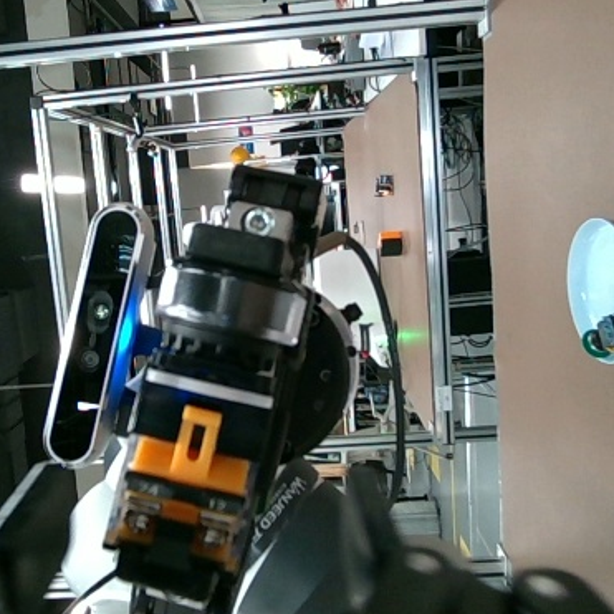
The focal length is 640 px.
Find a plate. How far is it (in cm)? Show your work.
Location: (609, 287)
Endpoints: (609, 220), (609, 363)
Size in pixels = 363 − 220 = 143 px
Actual size ≈ 17.8 cm
Depth = focal length × actual size ÷ size in pixels = 640 × 17.8 ÷ 143 = 79.7 cm
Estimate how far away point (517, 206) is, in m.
1.157
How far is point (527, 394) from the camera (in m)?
1.169
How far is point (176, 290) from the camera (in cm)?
24.4
